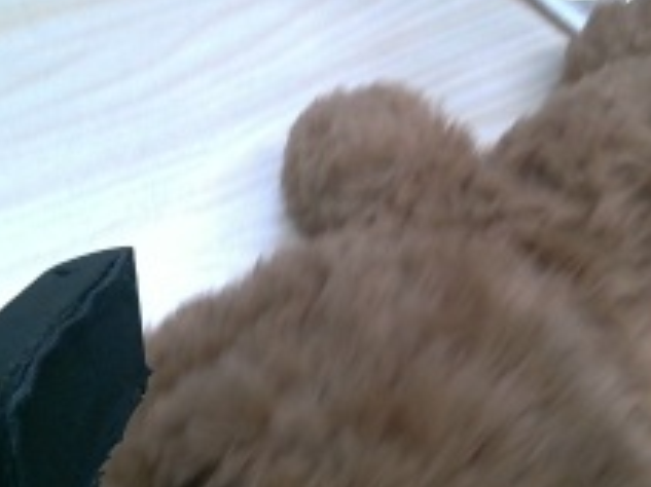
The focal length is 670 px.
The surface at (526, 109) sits 0.300 metres from the camera.
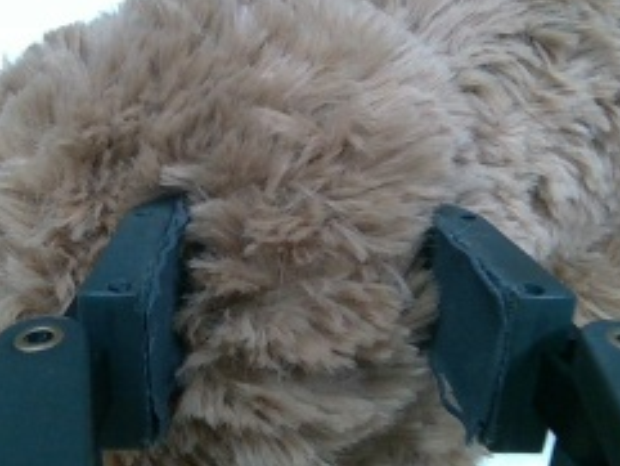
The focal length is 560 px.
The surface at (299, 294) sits 0.084 metres from the camera.
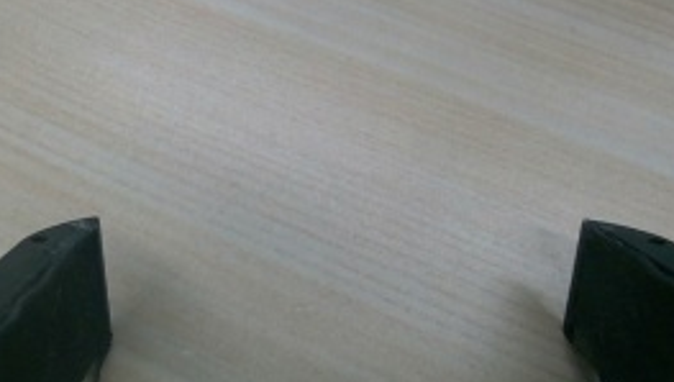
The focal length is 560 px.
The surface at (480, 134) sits 0.125 metres from the camera.
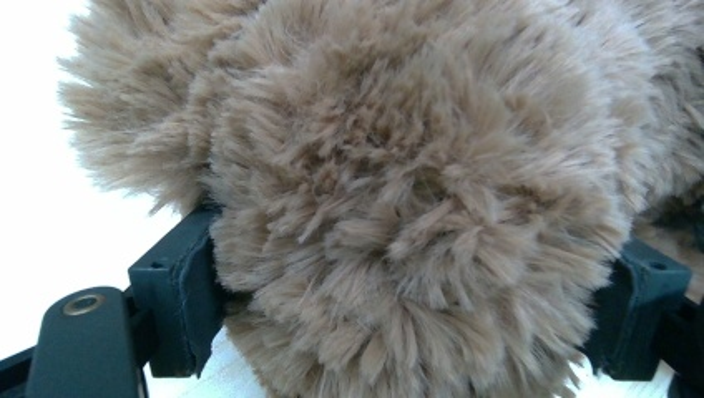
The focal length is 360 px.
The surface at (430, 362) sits 0.071 metres from the camera.
